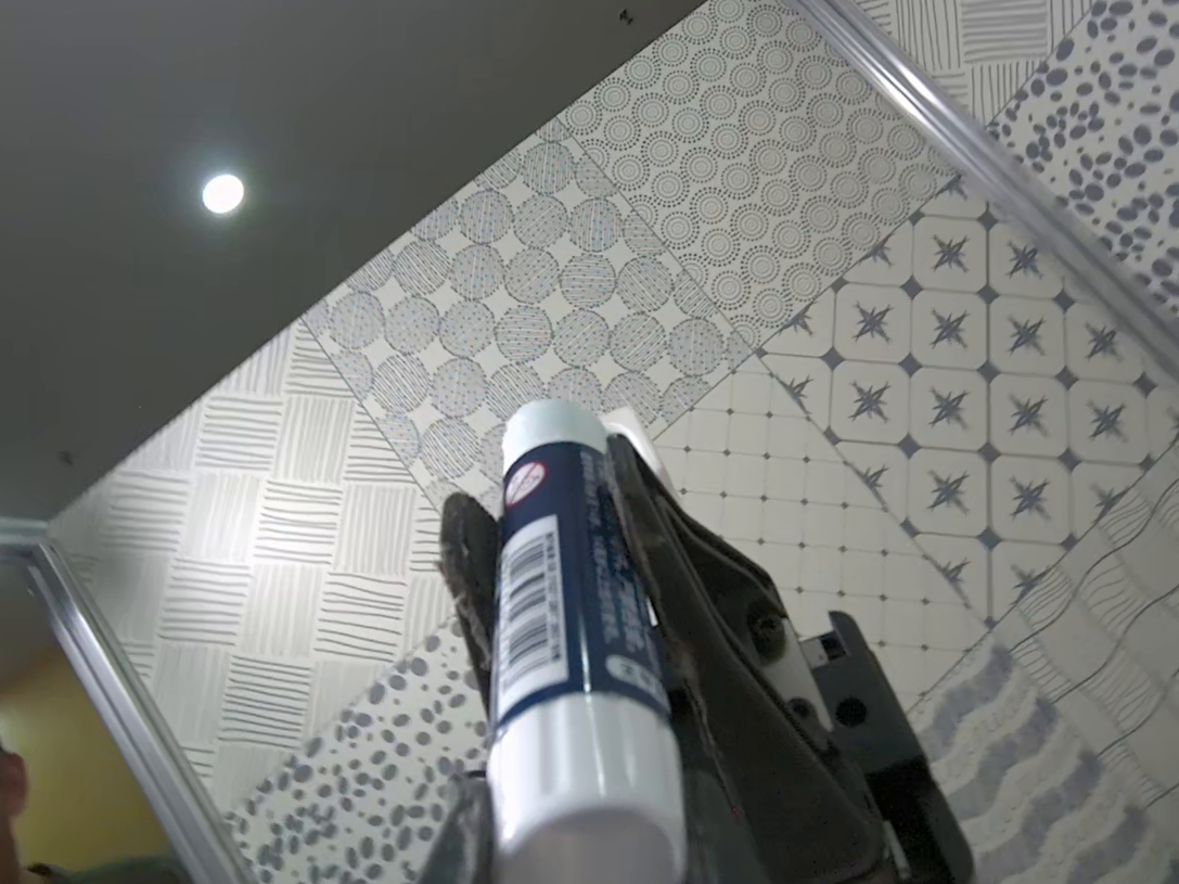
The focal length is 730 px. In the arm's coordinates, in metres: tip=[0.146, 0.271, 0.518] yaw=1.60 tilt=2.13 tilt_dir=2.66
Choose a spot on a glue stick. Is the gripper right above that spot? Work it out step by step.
Glue stick: at (581, 666)
Going straight down, the gripper lands at: (580, 818)
Offset right in the picture ≈ 0.012 m
Offset up in the picture ≈ -0.010 m (measured parallel to the ground, though from here the point appears above the landing spot)
Picture right, in the arm's axes = (cos(yaw), sin(yaw)) = (cos(1.60), sin(1.60)) = (-0.029, 1.000)
Picture up, in the arm's axes = (-sin(yaw), cos(yaw)) = (-1.000, -0.029)
Move = offset right × picture right + offset up × picture up = 0.012 × (-0.029, 1.000) + (-0.010) × (-1.000, -0.029) = (0.010, 0.012) m
Goal = tip + move = (0.146, 0.271) + (0.010, 0.012) = (0.156, 0.283) m
Distance to move = √(0.010² + 0.012²) = 0.016 m
Lined up (within 0.02 m)? 0.016 < 0.02, so yes
